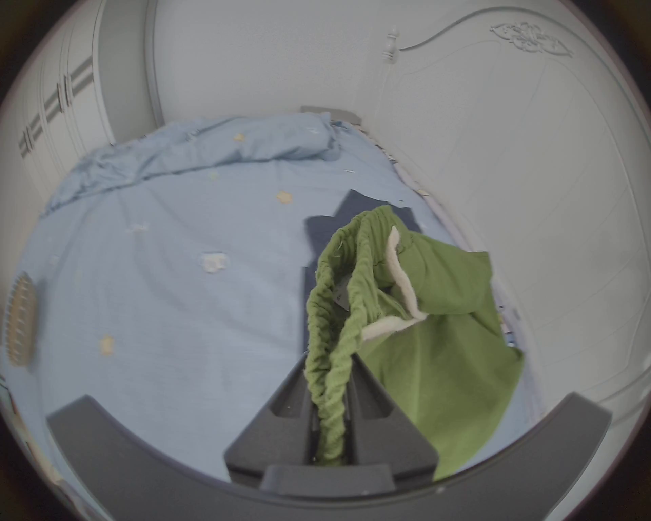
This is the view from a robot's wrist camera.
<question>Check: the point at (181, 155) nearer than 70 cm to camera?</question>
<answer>Yes</answer>
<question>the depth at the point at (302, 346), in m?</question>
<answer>The range from the camera to the point at (302, 346) is 0.208 m.</answer>
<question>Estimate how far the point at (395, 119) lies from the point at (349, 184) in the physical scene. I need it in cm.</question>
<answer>The distance separating the point at (349, 184) and the point at (395, 119) is roughly 47.2 cm.</answer>
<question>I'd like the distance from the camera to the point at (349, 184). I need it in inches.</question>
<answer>In camera coordinates, the point at (349, 184) has a depth of 16.8 in.</answer>
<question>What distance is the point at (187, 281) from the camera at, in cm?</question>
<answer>In camera coordinates, the point at (187, 281) has a depth of 22.5 cm.</answer>
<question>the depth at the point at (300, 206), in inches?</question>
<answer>The distance between the lens and the point at (300, 206) is 13.8 in.</answer>
